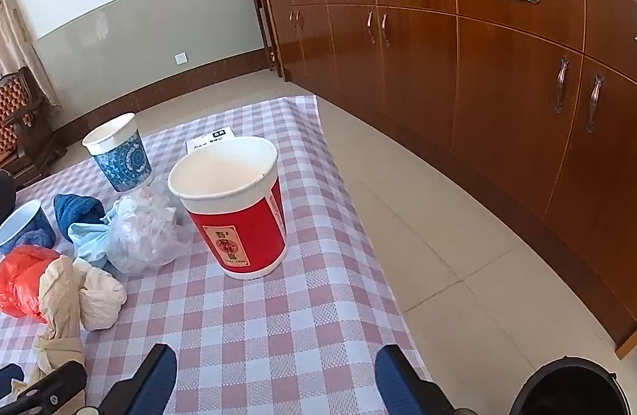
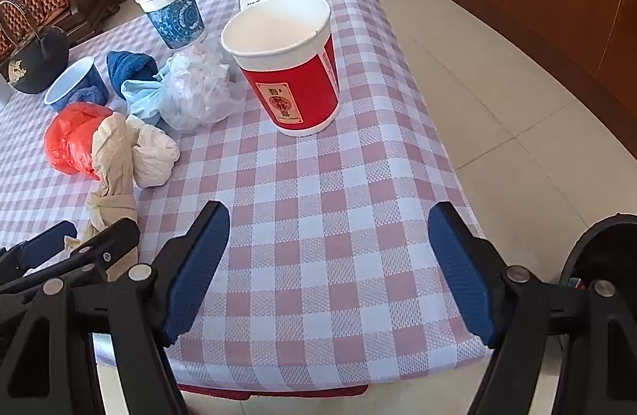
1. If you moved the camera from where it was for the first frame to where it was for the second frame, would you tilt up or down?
Down
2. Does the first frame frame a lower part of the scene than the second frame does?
No
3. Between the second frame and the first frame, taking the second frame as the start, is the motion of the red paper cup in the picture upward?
No
